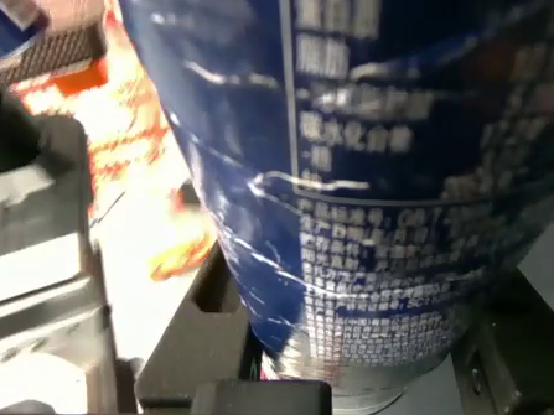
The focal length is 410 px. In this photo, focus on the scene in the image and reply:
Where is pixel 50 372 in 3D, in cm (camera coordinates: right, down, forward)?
(-20.3, 14.9, 39.6)

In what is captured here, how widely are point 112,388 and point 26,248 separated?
17.4 cm

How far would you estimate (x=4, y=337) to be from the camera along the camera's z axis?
0.42 m

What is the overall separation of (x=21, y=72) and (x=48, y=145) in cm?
22.8

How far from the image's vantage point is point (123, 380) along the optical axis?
15.92 inches

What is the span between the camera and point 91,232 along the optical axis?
465 millimetres

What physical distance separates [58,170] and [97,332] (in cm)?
20.0

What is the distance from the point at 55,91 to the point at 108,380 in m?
0.51

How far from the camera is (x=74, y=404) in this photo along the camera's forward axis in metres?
0.37

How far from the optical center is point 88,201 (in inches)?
19.16

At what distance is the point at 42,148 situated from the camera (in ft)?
1.68

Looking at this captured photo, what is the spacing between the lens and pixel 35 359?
0.41 metres

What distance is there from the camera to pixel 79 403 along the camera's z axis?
0.36 metres

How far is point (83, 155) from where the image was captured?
1.718ft

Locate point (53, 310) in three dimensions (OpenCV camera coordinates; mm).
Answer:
(-216, 101, 427)

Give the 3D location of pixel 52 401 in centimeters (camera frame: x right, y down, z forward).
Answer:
(-19.0, 16.6, 37.4)
